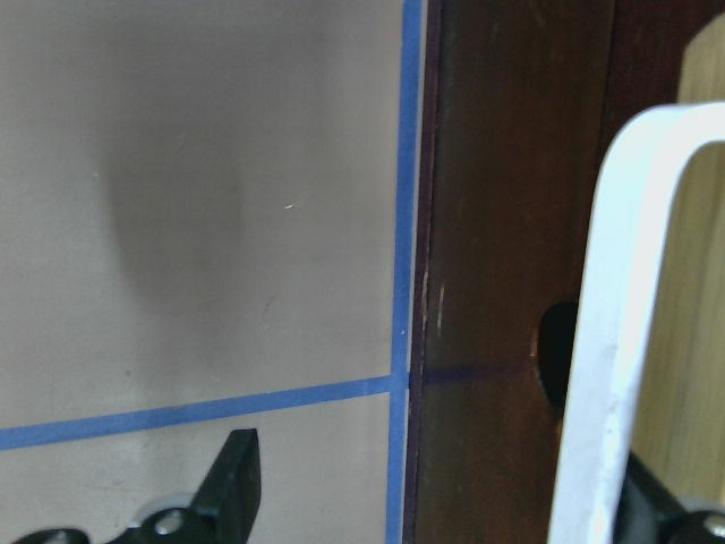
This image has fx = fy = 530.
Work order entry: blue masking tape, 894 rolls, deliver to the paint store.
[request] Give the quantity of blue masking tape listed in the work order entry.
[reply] The work order lists 894 rolls of blue masking tape.
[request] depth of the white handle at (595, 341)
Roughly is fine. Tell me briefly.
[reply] Looks like 5 in.
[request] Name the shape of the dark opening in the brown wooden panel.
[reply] Rounded, like an oval.
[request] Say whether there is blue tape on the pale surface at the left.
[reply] Yes, there is.
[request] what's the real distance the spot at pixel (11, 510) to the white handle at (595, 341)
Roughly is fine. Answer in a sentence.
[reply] That's roughly 11 in.
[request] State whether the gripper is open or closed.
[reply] Open.
